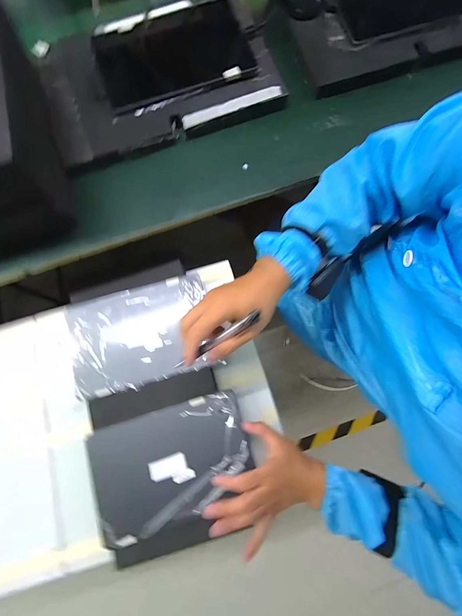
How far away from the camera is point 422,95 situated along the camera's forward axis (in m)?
0.496

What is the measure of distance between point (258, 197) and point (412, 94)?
0.360 metres

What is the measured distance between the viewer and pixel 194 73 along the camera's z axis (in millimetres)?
583

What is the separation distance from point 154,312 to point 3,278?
23.9cm

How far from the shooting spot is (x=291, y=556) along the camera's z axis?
1308mm

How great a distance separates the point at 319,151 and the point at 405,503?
547mm

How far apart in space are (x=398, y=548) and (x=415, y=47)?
77.1cm

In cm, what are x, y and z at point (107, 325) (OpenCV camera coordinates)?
(-22.2, 3.2, 47.7)

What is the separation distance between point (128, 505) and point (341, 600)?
1397mm

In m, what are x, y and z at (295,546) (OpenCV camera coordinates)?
(0.321, 1.197, 1.337)

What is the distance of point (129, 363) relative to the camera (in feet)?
1.511

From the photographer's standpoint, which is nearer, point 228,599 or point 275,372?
point 275,372

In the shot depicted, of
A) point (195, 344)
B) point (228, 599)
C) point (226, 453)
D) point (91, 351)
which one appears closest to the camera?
point (195, 344)

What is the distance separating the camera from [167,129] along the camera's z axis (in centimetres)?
44.6

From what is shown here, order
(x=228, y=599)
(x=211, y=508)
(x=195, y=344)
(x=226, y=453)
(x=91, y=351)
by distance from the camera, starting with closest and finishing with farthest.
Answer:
(x=195, y=344) < (x=211, y=508) < (x=226, y=453) < (x=91, y=351) < (x=228, y=599)

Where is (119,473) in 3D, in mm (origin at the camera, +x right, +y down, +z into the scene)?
(-177, 262, 419)

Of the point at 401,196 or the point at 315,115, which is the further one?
the point at 315,115

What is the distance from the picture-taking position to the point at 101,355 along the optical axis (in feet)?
1.518

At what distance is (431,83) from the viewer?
48.5 cm

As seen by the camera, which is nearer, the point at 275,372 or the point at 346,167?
the point at 346,167

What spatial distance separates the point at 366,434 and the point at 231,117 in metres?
1.076

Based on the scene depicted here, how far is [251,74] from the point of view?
0.451 m

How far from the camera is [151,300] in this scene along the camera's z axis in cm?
48.7
